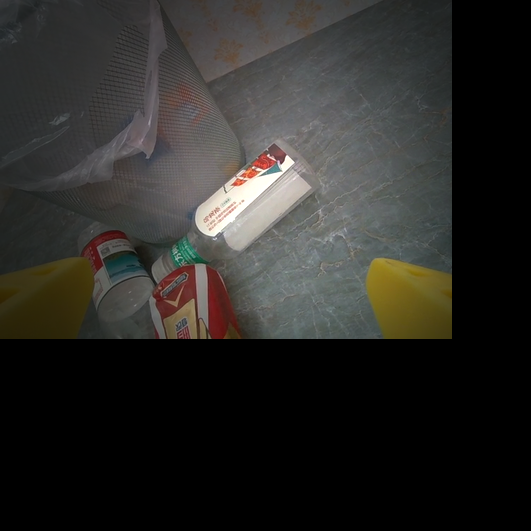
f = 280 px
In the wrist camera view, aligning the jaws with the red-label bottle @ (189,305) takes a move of 3.5 cm to the left and 14.1 cm down.
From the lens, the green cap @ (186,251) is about 29.3 cm away.
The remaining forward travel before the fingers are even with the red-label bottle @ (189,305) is 9.4 cm.
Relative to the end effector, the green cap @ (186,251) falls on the left.
